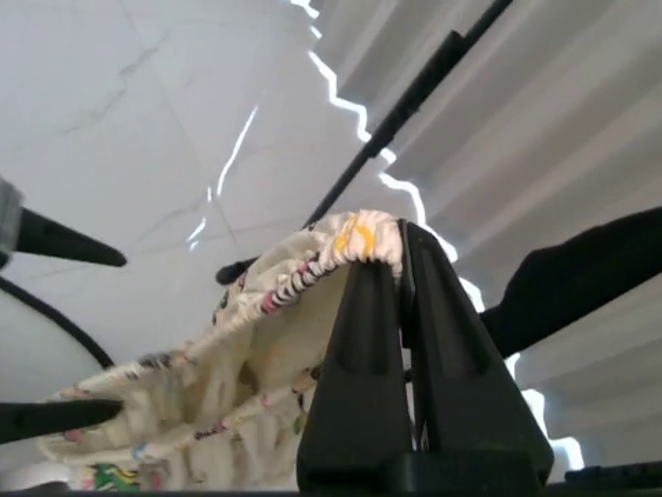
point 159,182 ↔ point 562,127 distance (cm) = 105
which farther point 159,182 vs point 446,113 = point 446,113
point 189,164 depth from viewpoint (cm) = 120
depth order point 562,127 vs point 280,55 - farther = point 280,55
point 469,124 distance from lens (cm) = 135
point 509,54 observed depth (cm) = 119
